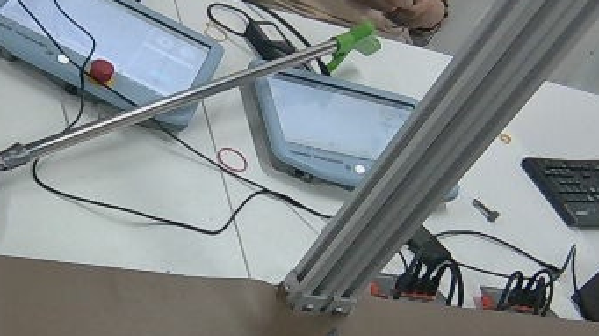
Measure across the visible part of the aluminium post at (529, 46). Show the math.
Physical span ≈ 6.2 cm
Endpoints: (489, 12), (555, 68)
Span in the image = √((555 - 489)² + (68 - 12)²) = 87 px
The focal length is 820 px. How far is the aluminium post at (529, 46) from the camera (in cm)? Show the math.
Distance = focal length × physical span / span in the image = 820 × 6.2 / 87 = 58.4 cm
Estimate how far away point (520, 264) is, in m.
1.149
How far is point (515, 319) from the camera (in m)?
0.887
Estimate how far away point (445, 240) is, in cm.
111.8
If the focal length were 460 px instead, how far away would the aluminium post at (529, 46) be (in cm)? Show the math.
Distance = focal length × physical span / span in the image = 460 × 6.2 / 87 = 32.8 cm
